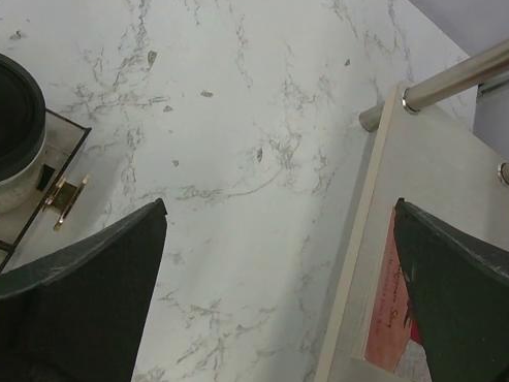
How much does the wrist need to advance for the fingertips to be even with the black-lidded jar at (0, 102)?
Approx. 57 millimetres.
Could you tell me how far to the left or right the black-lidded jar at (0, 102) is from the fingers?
127 millimetres to the left.
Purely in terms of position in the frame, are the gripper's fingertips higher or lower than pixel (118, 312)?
Higher.
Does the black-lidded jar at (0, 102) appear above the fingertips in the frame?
Yes.
